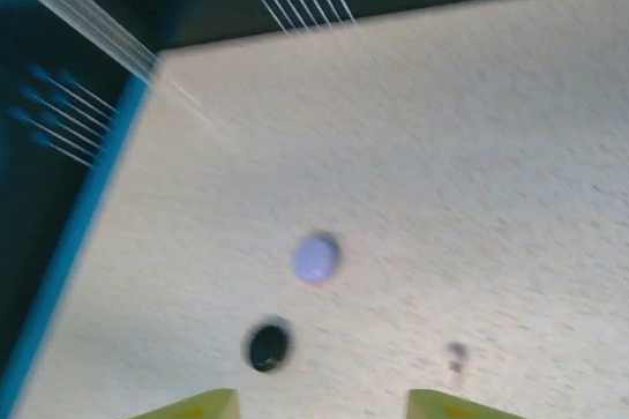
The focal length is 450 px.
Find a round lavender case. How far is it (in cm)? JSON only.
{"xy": [316, 257], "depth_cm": 46.1}
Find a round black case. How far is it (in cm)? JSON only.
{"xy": [269, 346], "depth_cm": 45.3}
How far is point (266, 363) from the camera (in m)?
0.450
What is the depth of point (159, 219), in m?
0.633
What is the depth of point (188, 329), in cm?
53.8
